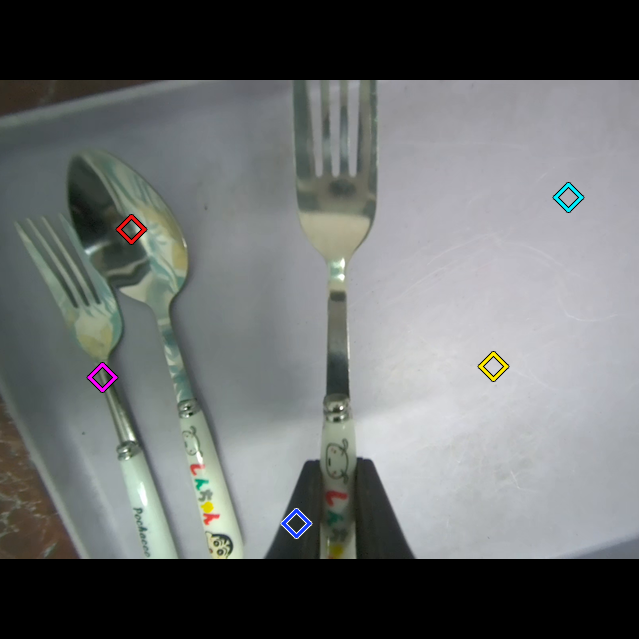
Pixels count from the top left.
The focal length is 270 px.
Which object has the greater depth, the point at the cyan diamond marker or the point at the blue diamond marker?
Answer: point at the cyan diamond marker
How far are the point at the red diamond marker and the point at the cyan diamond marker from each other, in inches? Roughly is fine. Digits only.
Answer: 7
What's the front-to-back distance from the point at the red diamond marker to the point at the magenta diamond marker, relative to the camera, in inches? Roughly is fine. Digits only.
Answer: 1
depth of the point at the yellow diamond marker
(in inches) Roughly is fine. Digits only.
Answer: 5
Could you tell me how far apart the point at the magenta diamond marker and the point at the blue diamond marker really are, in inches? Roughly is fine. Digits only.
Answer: 4
